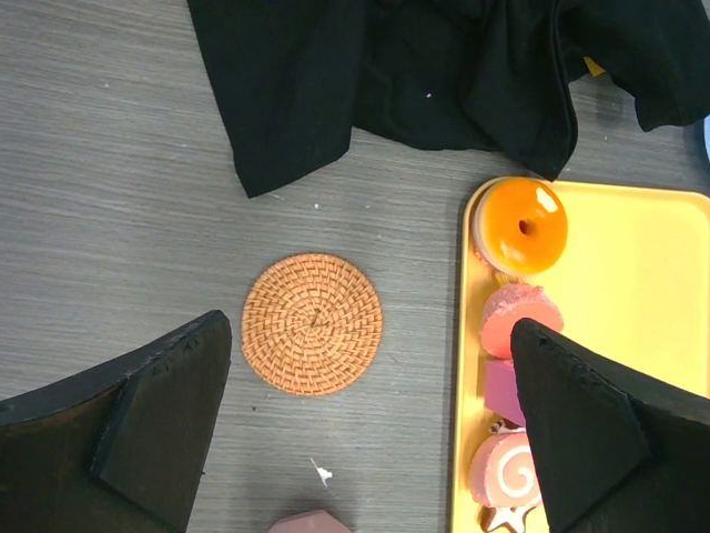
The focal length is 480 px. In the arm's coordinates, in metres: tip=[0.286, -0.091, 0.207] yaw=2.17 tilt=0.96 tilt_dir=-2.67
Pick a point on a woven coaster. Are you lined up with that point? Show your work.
Woven coaster: at (312, 323)
Going straight down, the gripper lands at: (321, 314)
Error right in the image ≈ -0.006 m
Error up in the image ≈ -0.005 m
Image right, in the arm's axes = (cos(yaw), sin(yaw)) = (cos(2.17), sin(2.17)) = (-0.564, 0.826)
Image up, in the arm's axes = (-sin(yaw), cos(yaw)) = (-0.826, -0.564)
Move = error right × image right + error up × image up = -0.006 × (-0.564, 0.826) + (-0.005) × (-0.826, -0.564) = (0.008, -0.002) m
Goal = tip + move = (0.286, -0.091) + (0.008, -0.002) = (0.294, -0.093) m
Distance to move = √(0.008² + (-0.002)²) = 0.008 m
Lined up (within 0.02 m)? 0.008 < 0.02, so yes
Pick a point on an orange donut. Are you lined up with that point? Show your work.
Orange donut: at (521, 225)
Going straight down, the gripper lands at: (321, 314)
Error right in the image ≈ 0.138 m
Error up in the image ≈ 0.062 m
Image right, in the arm's axes = (cos(yaw), sin(yaw)) = (cos(2.17), sin(2.17)) = (-0.564, 0.826)
Image up, in the arm's axes = (-sin(yaw), cos(yaw)) = (-0.826, -0.564)
Move = error right × image right + error up × image up = 0.138 × (-0.564, 0.826) + 0.062 × (-0.826, -0.564) = (-0.129, 0.079) m
Goal = tip + move = (0.286, -0.091) + (-0.129, 0.079) = (0.157, -0.012) m
Distance to move = √((-0.129)² + 0.079²) = 0.151 m
Lined up (within 0.02 m)? 0.151 ≥ 0.02, so no
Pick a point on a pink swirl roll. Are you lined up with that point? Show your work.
Pink swirl roll: at (503, 472)
Going straight down, the gripper lands at: (321, 314)
Error right in the image ≈ 0.118 m
Error up in the image ≈ -0.104 m
Image right, in the arm's axes = (cos(yaw), sin(yaw)) = (cos(2.17), sin(2.17)) = (-0.564, 0.826)
Image up, in the arm's axes = (-sin(yaw), cos(yaw)) = (-0.826, -0.564)
Move = error right × image right + error up × image up = 0.118 × (-0.564, 0.826) + (-0.104) × (-0.826, -0.564) = (0.019, 0.156) m
Goal = tip + move = (0.286, -0.091) + (0.019, 0.156) = (0.305, 0.065) m
Distance to move = √(0.019² + 0.156²) = 0.157 m
Lined up (within 0.02 m)? 0.157 ≥ 0.02, so no
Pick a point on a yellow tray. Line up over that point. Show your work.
Yellow tray: at (638, 289)
Going straight down, the gripper lands at: (321, 314)
Error right in the image ≈ 0.248 m
Error up in the image ≈ 0.019 m
Image right, in the arm's axes = (cos(yaw), sin(yaw)) = (cos(2.17), sin(2.17)) = (-0.564, 0.826)
Image up, in the arm's axes = (-sin(yaw), cos(yaw)) = (-0.826, -0.564)
Move = error right × image right + error up × image up = 0.248 × (-0.564, 0.826) + 0.019 × (-0.826, -0.564) = (-0.156, 0.194) m
Goal = tip + move = (0.286, -0.091) + (-0.156, 0.194) = (0.130, 0.103) m
Distance to move = √((-0.156)² + 0.194²) = 0.249 m
Lined up before moving (within 0.02 m)? 0.249 ≥ 0.02, so no
